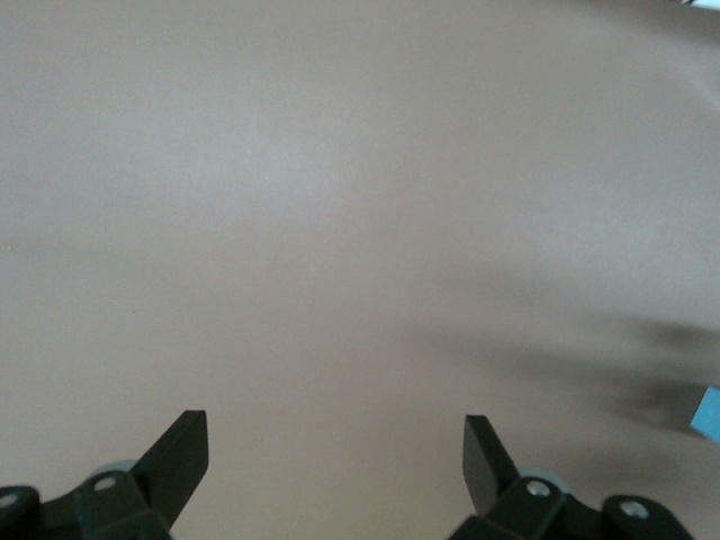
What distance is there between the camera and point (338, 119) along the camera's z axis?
0.572 metres

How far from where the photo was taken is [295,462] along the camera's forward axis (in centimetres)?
63.5

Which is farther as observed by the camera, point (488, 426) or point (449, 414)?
point (449, 414)

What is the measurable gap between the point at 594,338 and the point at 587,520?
0.558 meters

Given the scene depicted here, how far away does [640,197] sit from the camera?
566mm

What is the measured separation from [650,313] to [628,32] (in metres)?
0.363

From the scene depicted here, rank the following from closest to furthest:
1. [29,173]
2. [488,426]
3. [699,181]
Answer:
1. [488,426]
2. [699,181]
3. [29,173]

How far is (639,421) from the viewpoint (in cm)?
60.4

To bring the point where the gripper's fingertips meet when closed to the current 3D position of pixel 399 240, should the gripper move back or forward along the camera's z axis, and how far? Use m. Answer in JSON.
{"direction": "forward", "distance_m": 0.424}

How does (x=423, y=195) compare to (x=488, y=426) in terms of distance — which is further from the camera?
(x=423, y=195)

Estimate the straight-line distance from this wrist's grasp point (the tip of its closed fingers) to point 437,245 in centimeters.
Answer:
44.8

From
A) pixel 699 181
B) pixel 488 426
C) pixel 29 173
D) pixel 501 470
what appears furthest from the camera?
pixel 29 173

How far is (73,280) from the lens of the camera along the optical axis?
2.019 ft

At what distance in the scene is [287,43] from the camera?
0.563 meters

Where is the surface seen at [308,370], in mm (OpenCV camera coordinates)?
(-77, 135, 617)

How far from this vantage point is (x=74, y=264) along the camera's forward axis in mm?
612

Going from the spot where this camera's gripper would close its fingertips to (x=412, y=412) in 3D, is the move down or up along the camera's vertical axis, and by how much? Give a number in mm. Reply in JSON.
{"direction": "down", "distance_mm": 133}

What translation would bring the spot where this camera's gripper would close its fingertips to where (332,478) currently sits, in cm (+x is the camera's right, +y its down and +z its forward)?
(-3.5, 23.6, 47.1)

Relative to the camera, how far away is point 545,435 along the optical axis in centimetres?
61.2

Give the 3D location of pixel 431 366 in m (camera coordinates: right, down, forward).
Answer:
(0.095, 0.127, 0.608)

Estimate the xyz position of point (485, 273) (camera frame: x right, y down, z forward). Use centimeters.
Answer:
(16.4, -0.1, 58.8)

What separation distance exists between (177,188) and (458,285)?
0.405m

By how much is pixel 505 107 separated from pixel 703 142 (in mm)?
256

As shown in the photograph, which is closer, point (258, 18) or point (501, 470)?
point (501, 470)

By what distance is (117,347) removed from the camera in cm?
62.5

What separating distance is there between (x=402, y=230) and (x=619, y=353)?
13.51 inches

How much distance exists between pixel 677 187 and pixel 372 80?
420 mm
